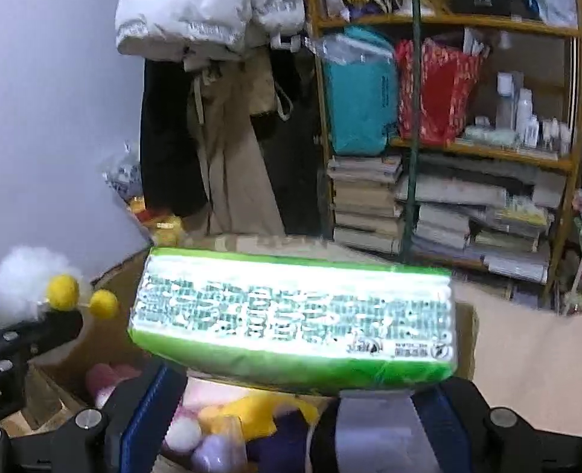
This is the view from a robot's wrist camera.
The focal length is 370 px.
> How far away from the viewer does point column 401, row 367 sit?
About 7.5 cm.
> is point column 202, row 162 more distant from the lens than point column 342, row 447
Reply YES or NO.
YES.
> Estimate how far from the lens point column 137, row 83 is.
About 108.3 cm.
